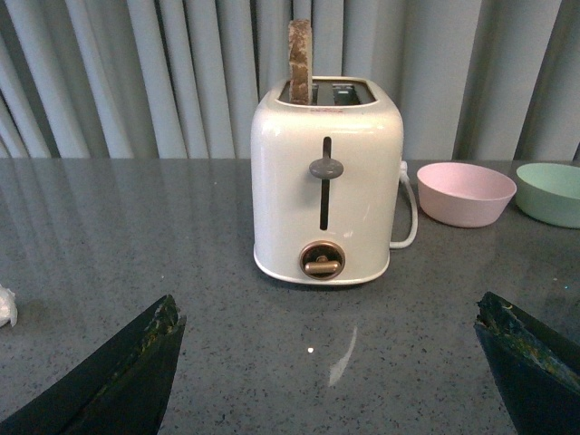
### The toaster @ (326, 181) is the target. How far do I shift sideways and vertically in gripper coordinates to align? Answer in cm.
right 1.9 cm / down 4.0 cm

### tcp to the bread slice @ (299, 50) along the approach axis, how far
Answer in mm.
roughly 275 mm

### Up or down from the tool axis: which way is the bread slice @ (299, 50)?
up

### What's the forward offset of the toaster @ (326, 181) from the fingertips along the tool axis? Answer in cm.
roughly 17.4 cm

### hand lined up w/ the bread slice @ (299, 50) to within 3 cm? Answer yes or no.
no

